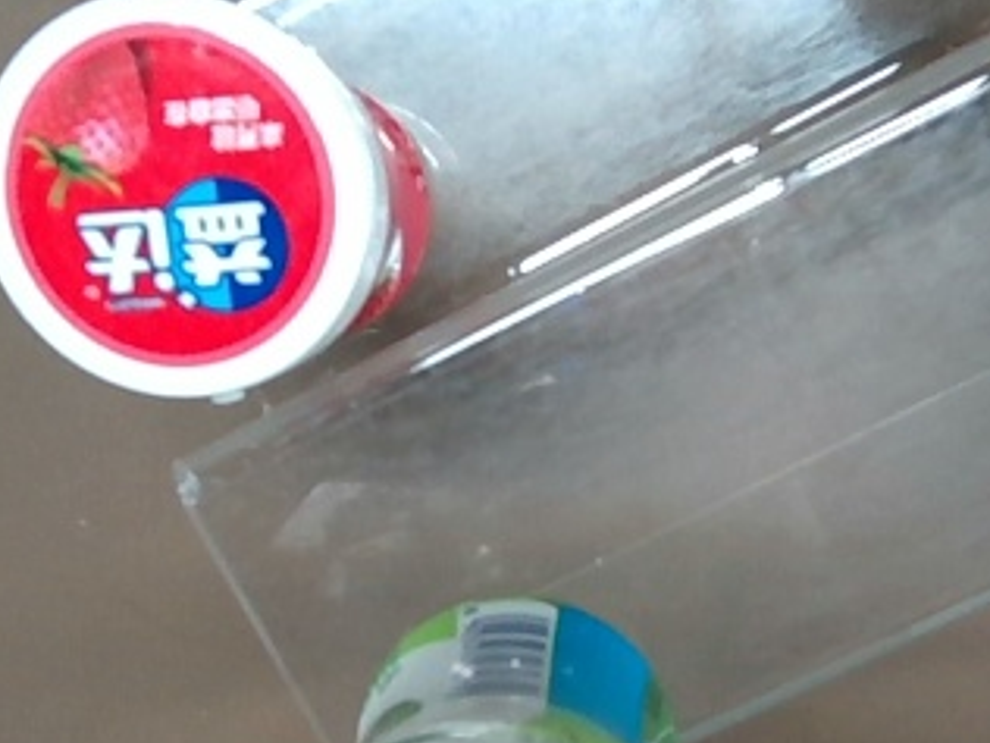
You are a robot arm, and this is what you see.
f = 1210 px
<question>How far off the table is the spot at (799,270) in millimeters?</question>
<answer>147 mm.</answer>
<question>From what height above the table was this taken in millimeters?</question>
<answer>340 mm.</answer>
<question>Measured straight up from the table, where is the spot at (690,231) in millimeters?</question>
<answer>146 mm.</answer>
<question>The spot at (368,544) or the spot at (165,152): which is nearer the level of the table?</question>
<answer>The spot at (368,544).</answer>
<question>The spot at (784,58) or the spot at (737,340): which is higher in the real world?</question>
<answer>The spot at (737,340).</answer>
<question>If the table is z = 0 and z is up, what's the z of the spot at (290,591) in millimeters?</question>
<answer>150 mm.</answer>
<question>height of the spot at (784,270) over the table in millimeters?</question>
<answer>147 mm.</answer>
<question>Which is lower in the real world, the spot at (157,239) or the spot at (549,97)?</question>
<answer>The spot at (549,97).</answer>
